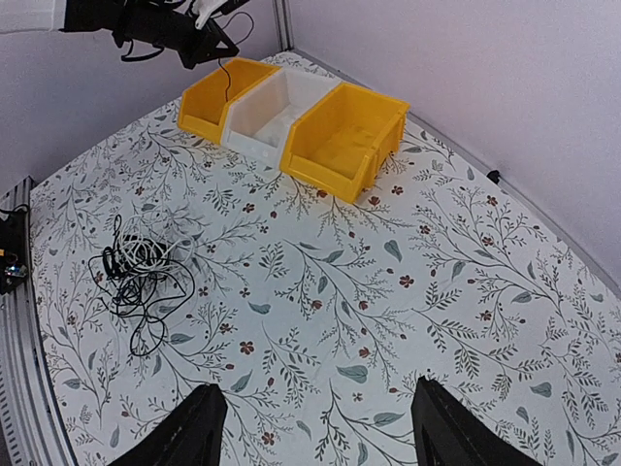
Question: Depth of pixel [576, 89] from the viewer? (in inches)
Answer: Approximately 11.5 in

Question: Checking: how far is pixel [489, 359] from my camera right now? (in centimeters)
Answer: Approximately 31.6 cm

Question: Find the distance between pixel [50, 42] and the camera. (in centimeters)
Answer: Approximately 44.0 cm

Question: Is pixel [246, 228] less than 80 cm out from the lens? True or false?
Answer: True

